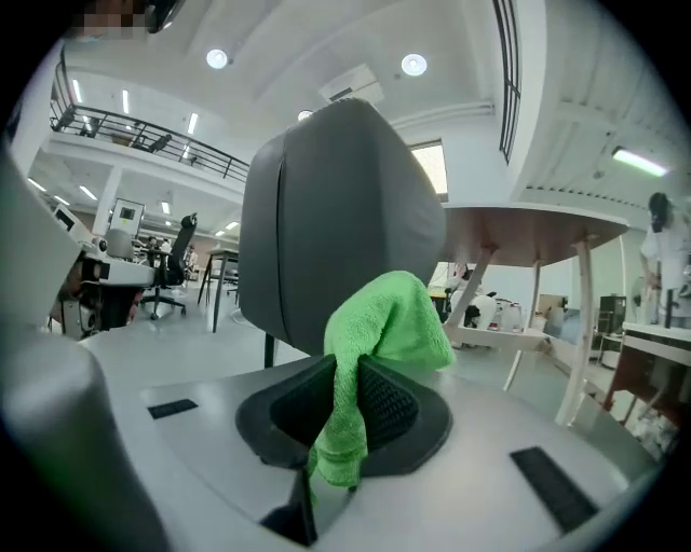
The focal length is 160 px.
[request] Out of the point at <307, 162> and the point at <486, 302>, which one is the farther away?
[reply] the point at <486, 302>
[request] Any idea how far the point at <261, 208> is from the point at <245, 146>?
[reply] about 6075 millimeters
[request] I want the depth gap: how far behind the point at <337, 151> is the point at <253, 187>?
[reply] about 108 millimeters
